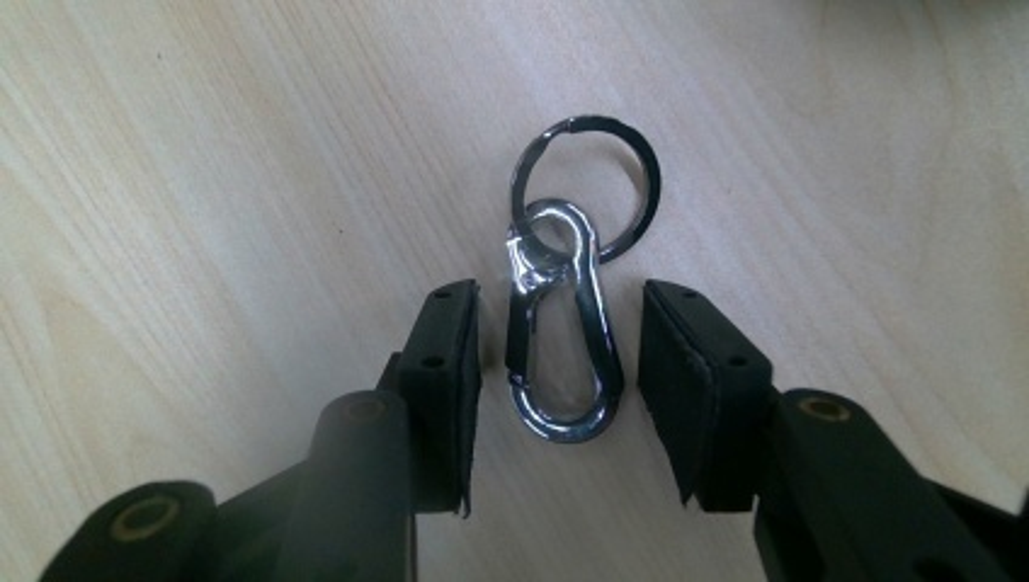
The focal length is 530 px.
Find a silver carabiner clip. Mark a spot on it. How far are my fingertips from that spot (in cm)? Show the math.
Where the fingertips would meet: at (555, 321), depth ~ 11.2 cm
Silver carabiner clip: at (544, 267), depth ~ 9.3 cm
Forward = object depth - fingertip depth = 9.3 - 11.2 = -1.9 cm
Right of the fingertips ~ -0.3 cm
Down from the fingertips ~ -1.1 cm
Straight-line distance = sqrt(forward**2 + right**2 + down**2) = sqrt((-1.9)**2 + (-0.3)**2 + (-1.1)**2) = 2.2 cm
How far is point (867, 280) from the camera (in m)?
0.109
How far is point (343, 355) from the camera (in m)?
0.115
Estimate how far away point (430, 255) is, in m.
0.113
